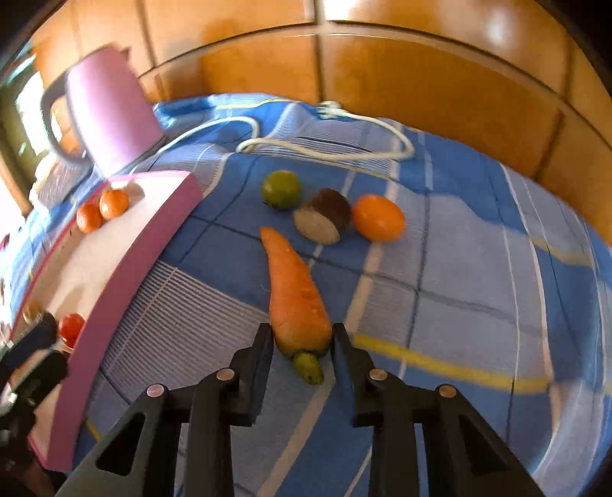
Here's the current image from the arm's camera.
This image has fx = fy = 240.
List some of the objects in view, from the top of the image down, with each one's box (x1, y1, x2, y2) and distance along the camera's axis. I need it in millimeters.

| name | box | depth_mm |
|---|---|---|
| green lime | [262, 170, 302, 210] | 184 |
| brown cut vegetable | [294, 188, 351, 245] | 156 |

